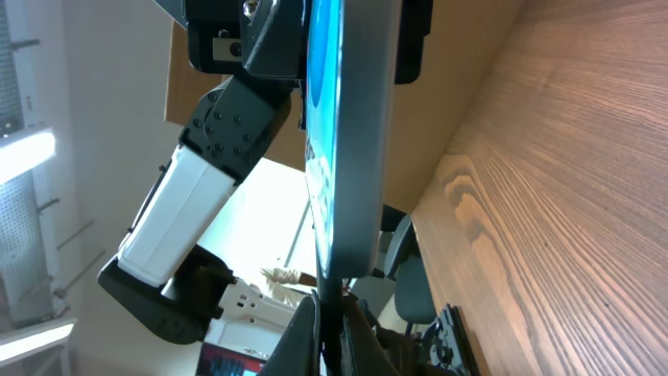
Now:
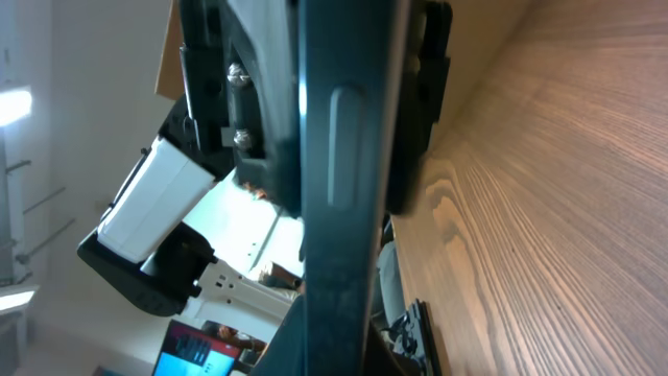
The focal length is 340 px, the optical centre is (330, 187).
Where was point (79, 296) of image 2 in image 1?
[116, 325]
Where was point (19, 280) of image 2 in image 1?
[58, 314]
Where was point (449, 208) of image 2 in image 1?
[471, 205]
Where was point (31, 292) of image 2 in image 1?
[71, 326]
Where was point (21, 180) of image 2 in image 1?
[52, 218]
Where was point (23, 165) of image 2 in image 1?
[52, 204]
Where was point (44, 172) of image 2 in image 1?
[72, 208]
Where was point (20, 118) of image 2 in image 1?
[46, 159]
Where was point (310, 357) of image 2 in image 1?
on the gripper
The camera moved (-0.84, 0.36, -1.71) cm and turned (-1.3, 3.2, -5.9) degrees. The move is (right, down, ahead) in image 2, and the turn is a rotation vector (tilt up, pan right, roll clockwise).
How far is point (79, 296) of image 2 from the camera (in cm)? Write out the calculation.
In image 1: (116, 325)
Lens distortion: small
With the camera's turn undone = (116, 325) rotated by (1.3, -3.2, 5.9) degrees = (77, 297)
Shift in x = 77 - 79 = -2 px, too small to triangulate
Depth ≈ 306.9 cm
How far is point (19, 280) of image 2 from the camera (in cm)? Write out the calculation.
In image 1: (58, 314)
Lens distortion: small
With the camera's turn undone = (58, 314) rotated by (1.3, -3.2, 5.9) degrees = (16, 281)
Shift in x = 16 - 19 = -3 px, too small to triangulate
Depth ≈ 262.8 cm
